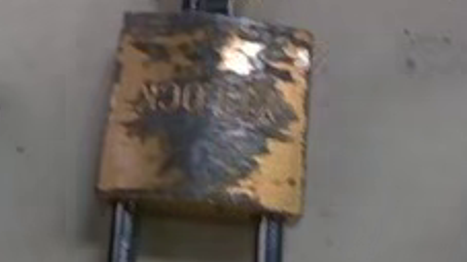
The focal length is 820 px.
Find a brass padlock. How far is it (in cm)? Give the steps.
Location: (204, 143)
Edges: (106, 138), (303, 166)
Span in pixels = sqrt((303 - 106)^2 + (166 - 138)^2) = 199 px
Physical span: about 2.4 cm
Distance from the camera = focal length * physical span / span in pixels = 820 * 2.4 / 199 = 9.9 cm
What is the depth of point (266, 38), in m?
0.10
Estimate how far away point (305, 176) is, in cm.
10.0
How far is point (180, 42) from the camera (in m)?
0.10
